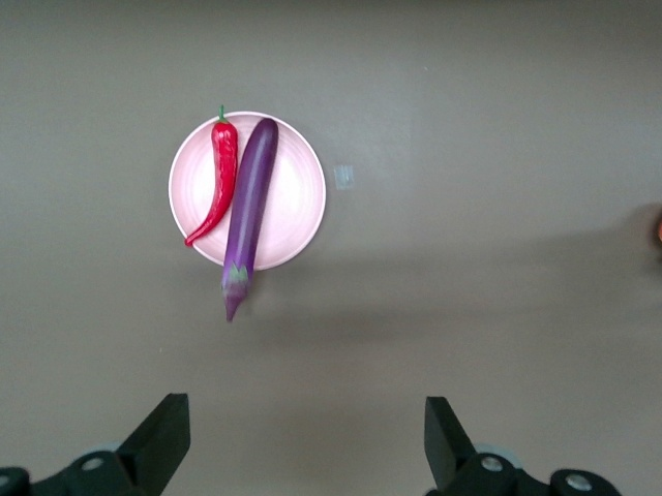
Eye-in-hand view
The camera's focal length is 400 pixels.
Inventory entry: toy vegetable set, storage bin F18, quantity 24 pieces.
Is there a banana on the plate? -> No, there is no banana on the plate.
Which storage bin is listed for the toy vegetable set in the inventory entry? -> The toy vegetable set is listed in storage bin F18.
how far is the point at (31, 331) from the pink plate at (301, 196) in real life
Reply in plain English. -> Estimated: 42 cm.
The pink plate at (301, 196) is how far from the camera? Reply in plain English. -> 53 cm, roughly.
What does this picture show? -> It shows a red chili pepper and a purple eggplant on a pink plate, seen from above with a gripper's dark fingers at the bottom edge.
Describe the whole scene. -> A pink plate sits on a plain grey surface, holding a red chili pepper and a long purple eggplant that both extend past its rim. Two dark gripper fingers reach in from the bottom edge, and a soft shadow falls across the right side of the surface.
